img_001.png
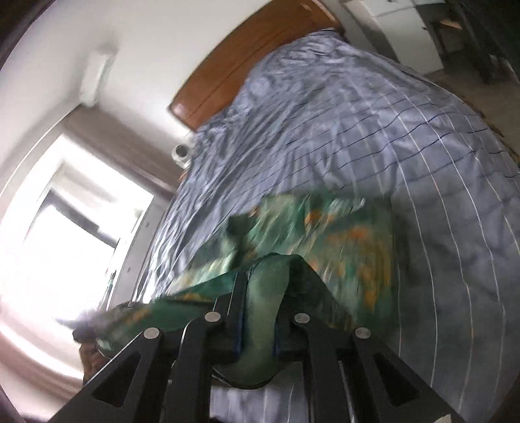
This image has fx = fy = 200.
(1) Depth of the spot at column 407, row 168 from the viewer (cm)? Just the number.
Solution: 24.1
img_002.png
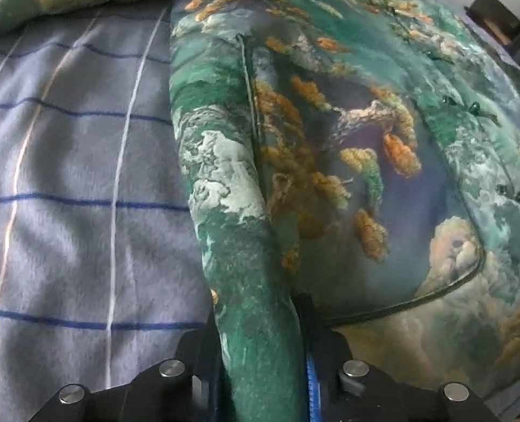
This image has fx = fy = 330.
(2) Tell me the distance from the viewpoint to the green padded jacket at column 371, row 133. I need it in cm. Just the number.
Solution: 17.9
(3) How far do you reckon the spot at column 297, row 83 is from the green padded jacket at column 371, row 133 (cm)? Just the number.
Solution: 5.0
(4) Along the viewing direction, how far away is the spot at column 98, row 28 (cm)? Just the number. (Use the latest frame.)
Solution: 18.5
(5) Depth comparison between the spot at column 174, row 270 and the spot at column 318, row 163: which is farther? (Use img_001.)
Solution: spot at column 174, row 270
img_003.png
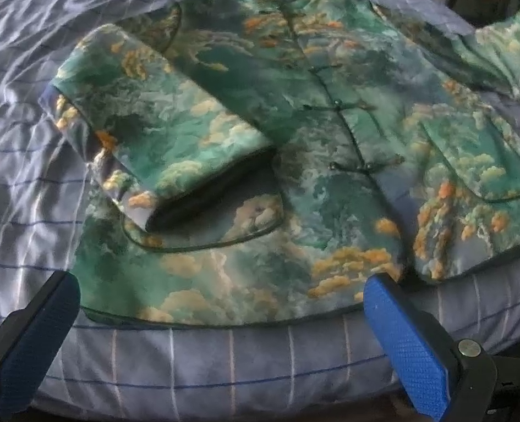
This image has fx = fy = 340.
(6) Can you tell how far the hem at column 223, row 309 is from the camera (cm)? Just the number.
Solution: 25.4
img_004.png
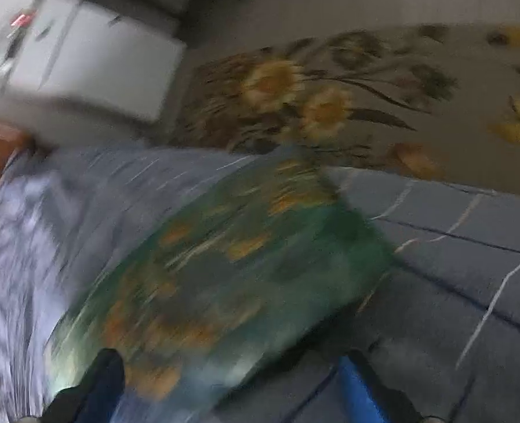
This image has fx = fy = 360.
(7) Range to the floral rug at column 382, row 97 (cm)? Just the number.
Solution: 71.1
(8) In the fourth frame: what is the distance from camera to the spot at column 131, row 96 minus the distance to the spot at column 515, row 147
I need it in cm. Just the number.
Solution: 98.0
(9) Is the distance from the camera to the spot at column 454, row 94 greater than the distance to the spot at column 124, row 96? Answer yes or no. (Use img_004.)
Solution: No
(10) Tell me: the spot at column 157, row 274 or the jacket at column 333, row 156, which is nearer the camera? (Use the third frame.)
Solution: spot at column 157, row 274
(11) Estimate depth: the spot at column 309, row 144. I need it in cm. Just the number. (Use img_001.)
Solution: 50.2
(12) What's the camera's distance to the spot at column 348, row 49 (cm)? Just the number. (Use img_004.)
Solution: 81.4
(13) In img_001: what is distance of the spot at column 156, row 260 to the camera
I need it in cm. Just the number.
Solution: 98.8
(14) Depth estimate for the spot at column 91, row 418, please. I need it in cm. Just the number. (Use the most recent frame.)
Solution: 7.6
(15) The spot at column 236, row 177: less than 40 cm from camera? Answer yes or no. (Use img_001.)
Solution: No
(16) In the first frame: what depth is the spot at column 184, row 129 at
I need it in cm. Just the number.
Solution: 214.5
